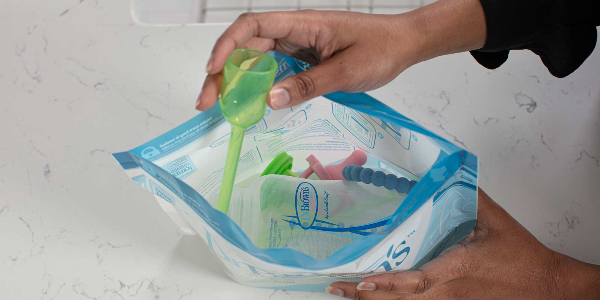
Input: Guess how far the blue printed plastic bag @ (x=326, y=208) is from the lens. Round it.
Output: 48 cm, roughly.
Input: Using depth, how far is the green plastic stem @ (x=243, y=105) from the pink plastic part @ (x=334, y=168)? Round it.
Output: Just about 14 cm.
Input: I want to know how far the pink plastic part @ (x=334, y=168) is from the camera. Round it.
Output: Estimated at 52 cm.
